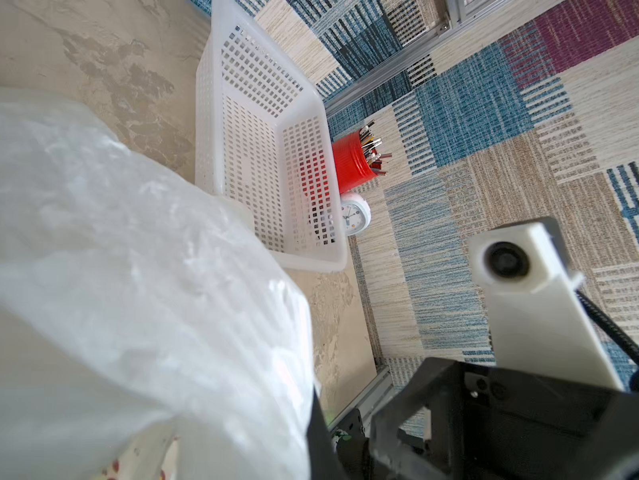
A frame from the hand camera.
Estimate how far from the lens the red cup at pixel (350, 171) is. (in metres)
approx. 0.54 metres

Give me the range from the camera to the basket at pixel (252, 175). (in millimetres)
approx. 467 millimetres

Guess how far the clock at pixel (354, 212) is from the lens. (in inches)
approx. 25 inches

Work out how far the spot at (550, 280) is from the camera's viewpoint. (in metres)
approx. 0.14 metres

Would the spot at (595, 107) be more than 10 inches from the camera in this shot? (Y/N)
Y

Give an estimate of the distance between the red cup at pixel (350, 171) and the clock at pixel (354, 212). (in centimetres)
approx. 11 centimetres

